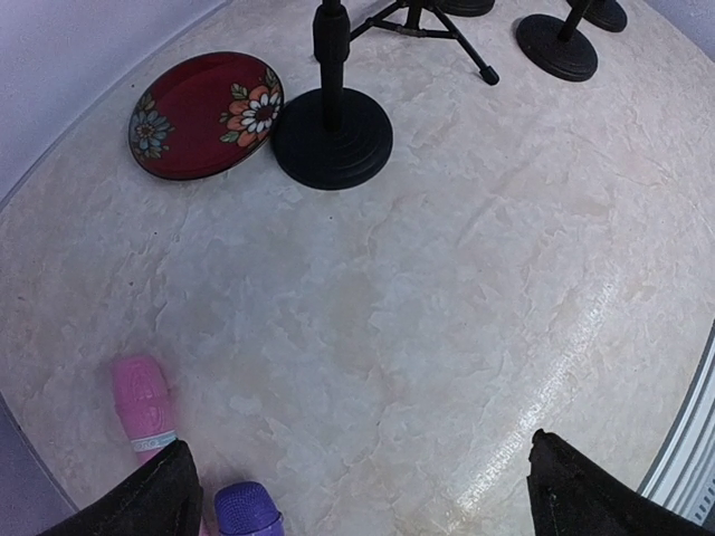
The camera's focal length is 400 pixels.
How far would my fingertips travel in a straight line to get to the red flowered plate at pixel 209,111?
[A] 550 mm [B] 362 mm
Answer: B
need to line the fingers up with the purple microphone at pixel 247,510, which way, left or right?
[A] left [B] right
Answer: A
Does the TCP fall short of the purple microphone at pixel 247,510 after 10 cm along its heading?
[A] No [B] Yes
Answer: A
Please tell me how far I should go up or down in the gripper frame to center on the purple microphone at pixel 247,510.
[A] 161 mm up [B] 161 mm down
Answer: B
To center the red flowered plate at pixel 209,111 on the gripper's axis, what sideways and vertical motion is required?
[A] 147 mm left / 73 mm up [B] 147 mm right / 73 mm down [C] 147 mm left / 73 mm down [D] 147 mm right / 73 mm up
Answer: A
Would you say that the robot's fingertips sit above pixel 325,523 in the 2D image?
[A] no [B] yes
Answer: B
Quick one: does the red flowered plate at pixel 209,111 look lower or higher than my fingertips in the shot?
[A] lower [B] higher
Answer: B
